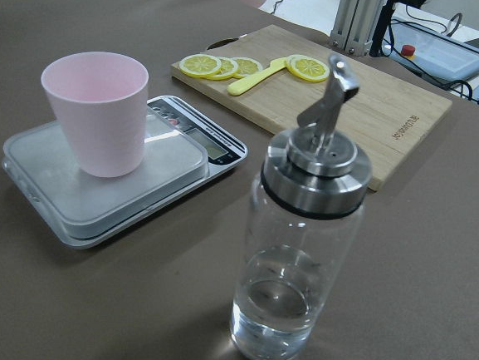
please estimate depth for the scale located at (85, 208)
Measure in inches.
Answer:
The scale located at (85, 208) sits about 12.2 inches away.
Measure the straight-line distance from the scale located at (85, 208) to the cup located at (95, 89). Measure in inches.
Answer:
My estimate is 4.1 inches.
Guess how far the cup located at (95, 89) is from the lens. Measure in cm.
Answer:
Depth: 33.0 centimeters.
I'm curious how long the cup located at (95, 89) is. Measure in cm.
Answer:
Roughly 10.1 centimeters at its longest.
